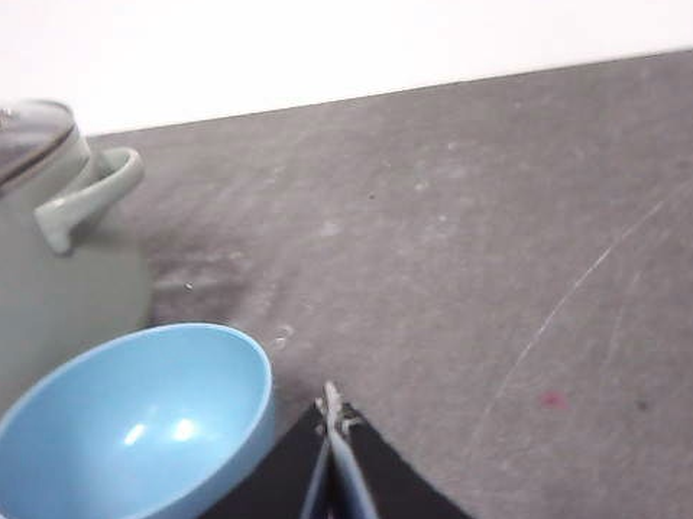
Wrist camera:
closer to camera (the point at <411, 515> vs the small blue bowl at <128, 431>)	The point at <411, 515>
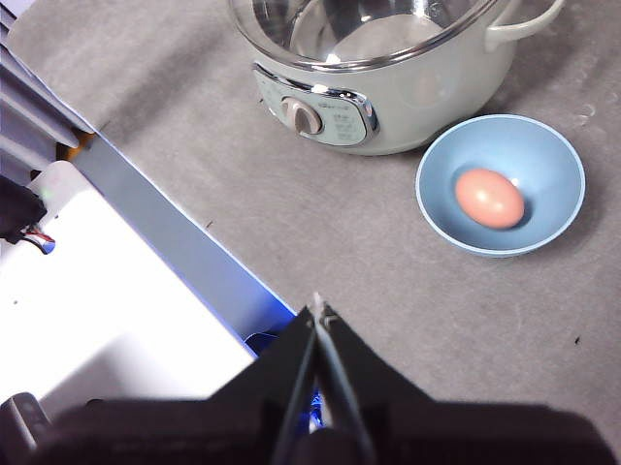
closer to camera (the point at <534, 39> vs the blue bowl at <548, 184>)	The blue bowl at <548, 184>
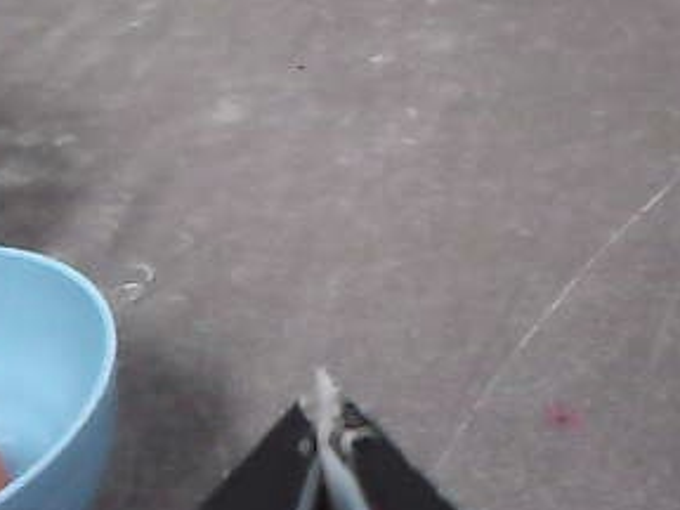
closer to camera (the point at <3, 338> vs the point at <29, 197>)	The point at <3, 338>
